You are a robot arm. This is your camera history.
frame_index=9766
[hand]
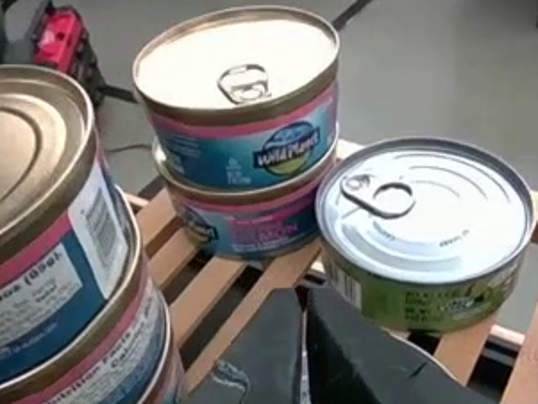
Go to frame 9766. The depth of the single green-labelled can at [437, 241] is 8.8 in.
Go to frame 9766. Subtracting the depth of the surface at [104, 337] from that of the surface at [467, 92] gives 84.9 in.
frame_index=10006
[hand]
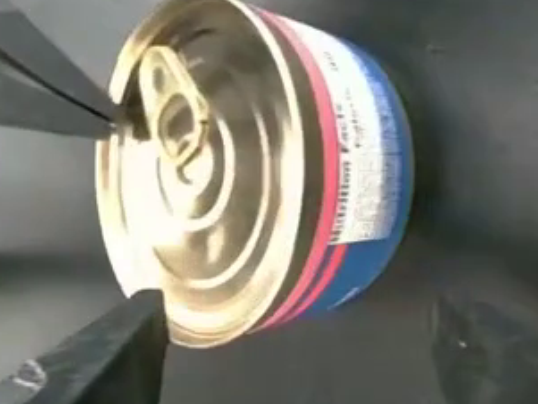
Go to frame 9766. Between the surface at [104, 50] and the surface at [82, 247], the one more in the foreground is the surface at [82, 247].
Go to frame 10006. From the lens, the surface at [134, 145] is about 6.2 in away.
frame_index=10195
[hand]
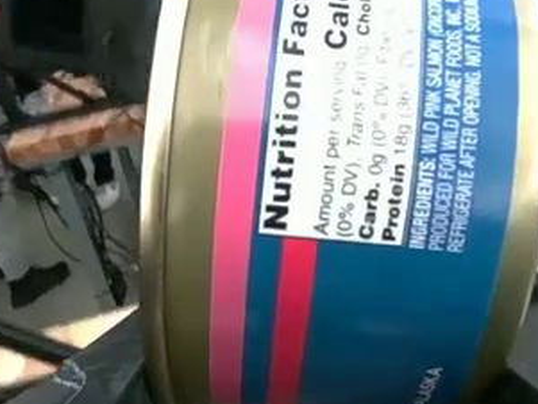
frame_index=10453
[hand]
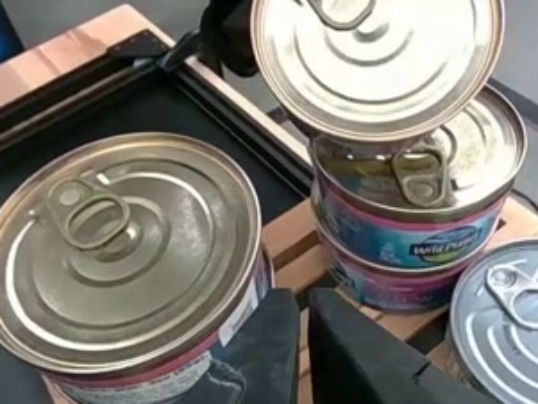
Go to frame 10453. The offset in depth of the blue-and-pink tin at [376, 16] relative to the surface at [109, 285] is 1.3 in.
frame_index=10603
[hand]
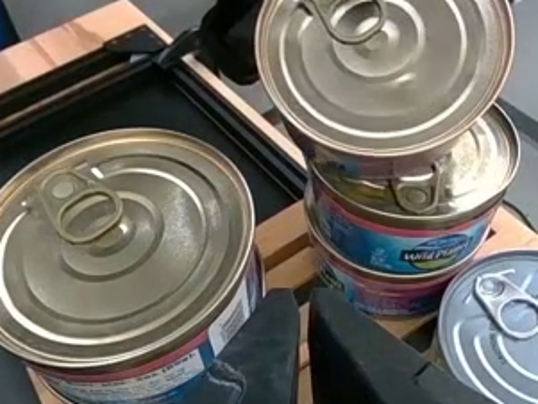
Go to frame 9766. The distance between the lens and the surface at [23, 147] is 5.6 in.
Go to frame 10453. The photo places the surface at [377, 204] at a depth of 8.6 in.
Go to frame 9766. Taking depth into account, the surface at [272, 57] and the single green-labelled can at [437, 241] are 3.8 in apart.
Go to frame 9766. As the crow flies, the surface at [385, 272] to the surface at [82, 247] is 4.6 in.
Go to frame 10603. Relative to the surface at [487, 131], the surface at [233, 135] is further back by 14.9 in.
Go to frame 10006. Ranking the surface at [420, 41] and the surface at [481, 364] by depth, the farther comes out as the surface at [420, 41].
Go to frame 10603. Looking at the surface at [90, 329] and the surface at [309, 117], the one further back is the surface at [309, 117].
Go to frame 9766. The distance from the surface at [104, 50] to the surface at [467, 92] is 67.1 in.
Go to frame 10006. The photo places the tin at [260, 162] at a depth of 4.9 in.
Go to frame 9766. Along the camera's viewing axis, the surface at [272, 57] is 9.4 in out.
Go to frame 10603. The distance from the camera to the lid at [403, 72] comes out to 7.8 in.
